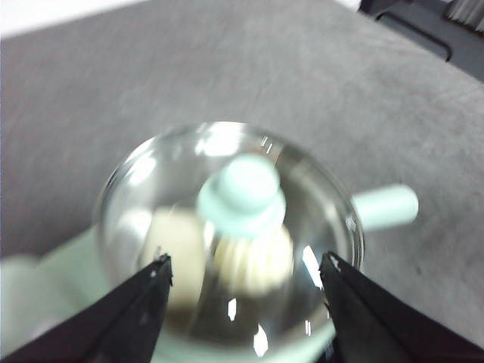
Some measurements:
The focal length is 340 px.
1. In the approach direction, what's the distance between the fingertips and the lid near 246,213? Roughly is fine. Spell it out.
Six centimetres
